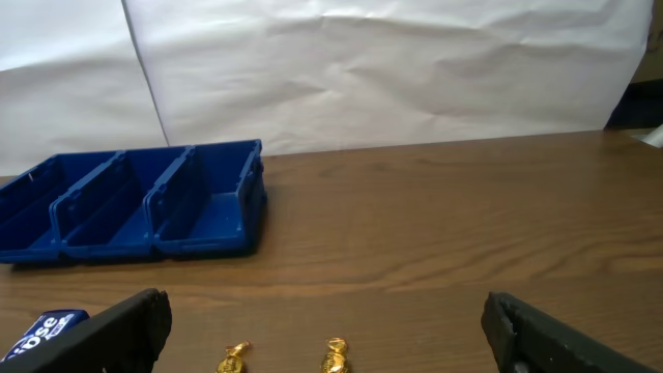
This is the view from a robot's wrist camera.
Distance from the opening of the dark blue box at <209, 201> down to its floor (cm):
7.9 cm
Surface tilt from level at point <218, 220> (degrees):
1 deg
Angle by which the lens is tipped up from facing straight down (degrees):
61 deg
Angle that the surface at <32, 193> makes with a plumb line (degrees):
4 deg
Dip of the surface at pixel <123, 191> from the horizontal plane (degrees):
89 deg
